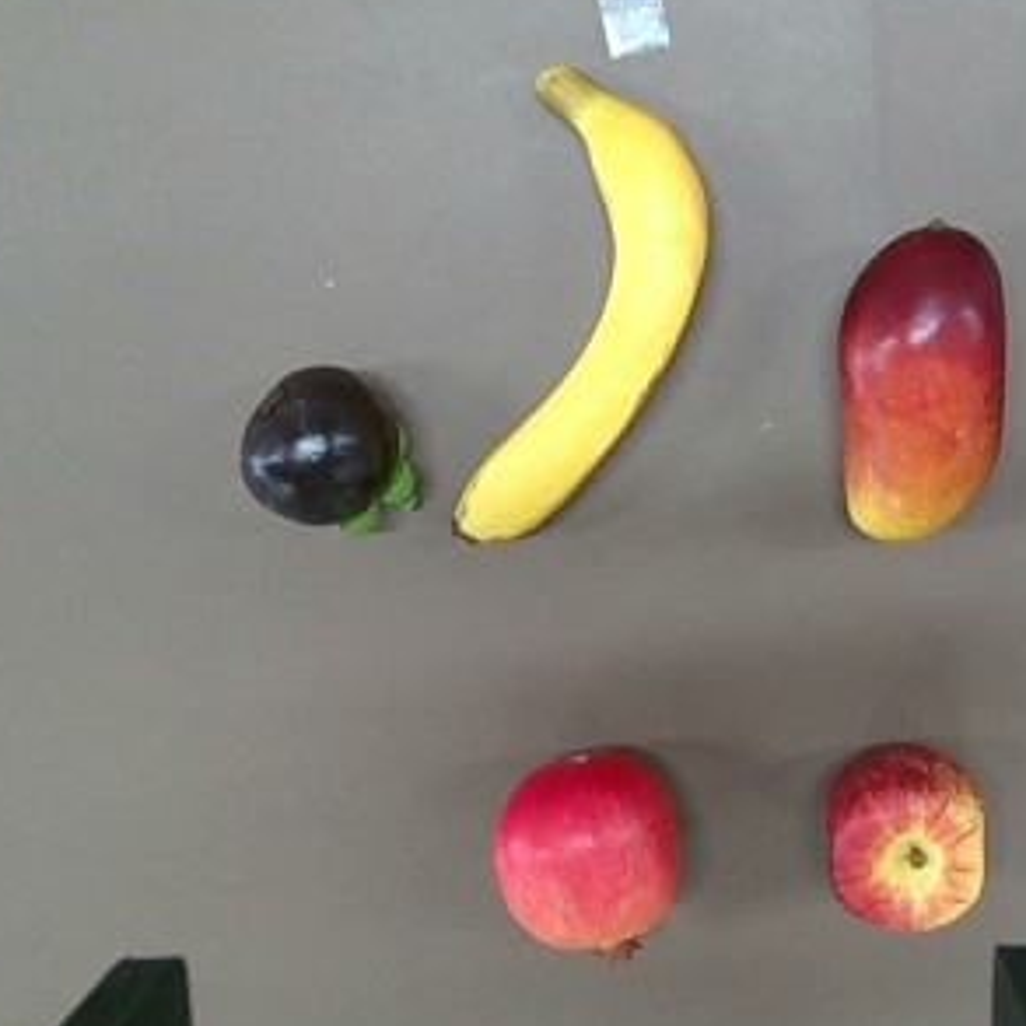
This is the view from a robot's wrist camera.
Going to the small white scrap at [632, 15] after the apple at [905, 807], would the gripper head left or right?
left
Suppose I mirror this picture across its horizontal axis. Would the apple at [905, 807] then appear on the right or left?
right
